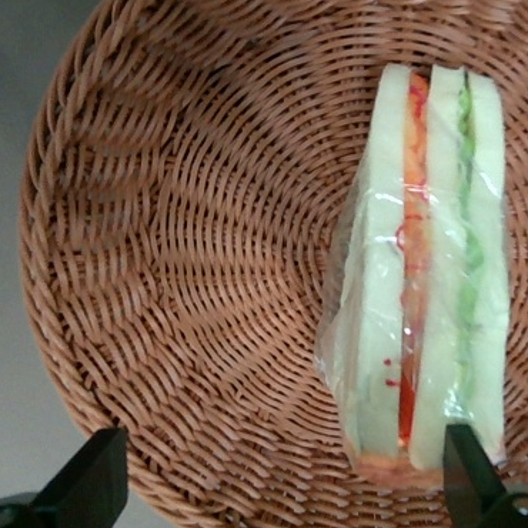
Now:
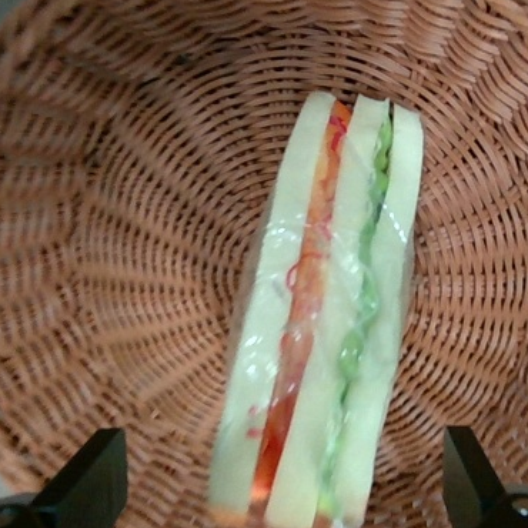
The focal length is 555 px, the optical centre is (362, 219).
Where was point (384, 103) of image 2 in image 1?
[458, 71]
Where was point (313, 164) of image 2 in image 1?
[401, 132]
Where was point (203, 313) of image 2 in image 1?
[284, 291]
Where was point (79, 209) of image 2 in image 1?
[157, 197]
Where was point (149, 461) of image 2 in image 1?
[237, 440]
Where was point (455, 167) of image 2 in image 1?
[526, 131]
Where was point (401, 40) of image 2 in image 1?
[467, 10]
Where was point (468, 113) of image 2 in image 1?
out of view
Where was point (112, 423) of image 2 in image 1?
[198, 404]
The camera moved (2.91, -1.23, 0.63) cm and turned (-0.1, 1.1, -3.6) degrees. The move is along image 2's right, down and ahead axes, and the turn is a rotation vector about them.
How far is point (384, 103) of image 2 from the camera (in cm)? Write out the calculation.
Same point in image 1: (458, 71)
Lens distortion: small
Without the rotation = (458, 71) rotated by (0.1, -1.1, 3.6) degrees = (456, 76)
Disparity in x = 456 - 384 = 72 px
Pixels from centre = 456 - 362 = 94 px
Depth = (focal length * move right - pixels from centre * move ahead) / disparity = (555 * 2.91 - 94 * 0.63) / 72 = (1615.05 - 59.22) / 72 = 1555.83 / 72 = 21.6 cm
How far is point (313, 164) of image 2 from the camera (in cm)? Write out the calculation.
Same point in image 1: (401, 132)
Lens distortion: small
Without the rotation = (401, 132) rotated by (0.1, -1.1, 3.6) degrees = (396, 133)
Disparity in x = 396 - 313 = 83 px
Pixels from centre = 396 - 362 = 34 px
Depth = (focal length * move right - pixels from centre * move ahead) / disparity = (555 * 2.91 - 34 * 0.63) / 83 = (1615.05 - 21.42) / 83 = 1593.63 / 83 = 19.2 cm
